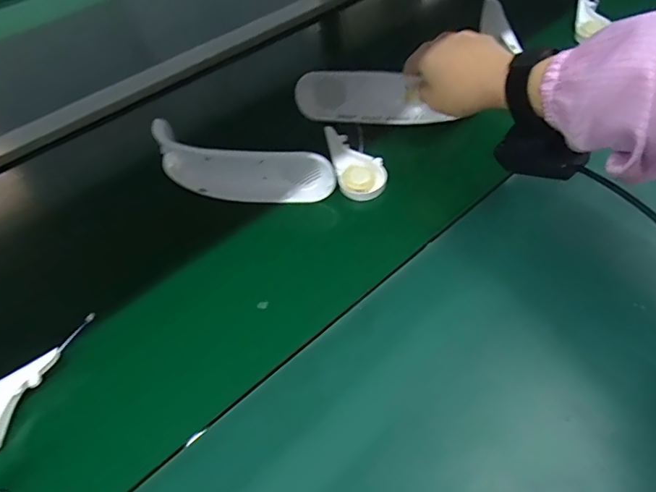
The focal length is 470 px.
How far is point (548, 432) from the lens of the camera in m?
0.39

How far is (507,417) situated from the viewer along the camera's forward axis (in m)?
0.41

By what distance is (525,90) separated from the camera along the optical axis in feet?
1.18

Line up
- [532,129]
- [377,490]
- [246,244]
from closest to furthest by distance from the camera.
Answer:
1. [532,129]
2. [377,490]
3. [246,244]

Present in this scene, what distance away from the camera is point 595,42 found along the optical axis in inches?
12.20

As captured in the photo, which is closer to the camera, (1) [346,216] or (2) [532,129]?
(2) [532,129]

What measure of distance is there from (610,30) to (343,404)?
367 mm

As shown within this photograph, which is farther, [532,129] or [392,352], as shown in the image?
[392,352]

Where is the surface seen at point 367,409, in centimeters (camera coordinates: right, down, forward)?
(3.8, 15.5, 44.7)

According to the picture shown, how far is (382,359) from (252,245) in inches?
6.71

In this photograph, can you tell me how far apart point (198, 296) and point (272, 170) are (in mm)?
142

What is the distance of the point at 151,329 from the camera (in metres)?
0.44

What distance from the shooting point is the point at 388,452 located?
0.43 metres

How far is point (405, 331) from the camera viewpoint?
0.45m

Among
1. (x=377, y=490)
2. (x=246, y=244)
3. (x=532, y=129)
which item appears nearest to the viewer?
(x=532, y=129)

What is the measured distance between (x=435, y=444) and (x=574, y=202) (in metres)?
0.25

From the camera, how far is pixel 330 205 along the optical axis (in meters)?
0.48

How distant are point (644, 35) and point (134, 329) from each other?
1.468ft

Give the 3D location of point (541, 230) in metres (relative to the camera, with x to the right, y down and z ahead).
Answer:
(0.195, -0.014, 0.429)

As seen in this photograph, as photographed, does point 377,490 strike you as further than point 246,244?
No

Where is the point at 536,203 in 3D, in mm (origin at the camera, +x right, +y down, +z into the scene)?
(194, -39, 436)

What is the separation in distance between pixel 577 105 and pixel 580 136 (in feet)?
0.08

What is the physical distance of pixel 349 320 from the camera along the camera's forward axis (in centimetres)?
46.2
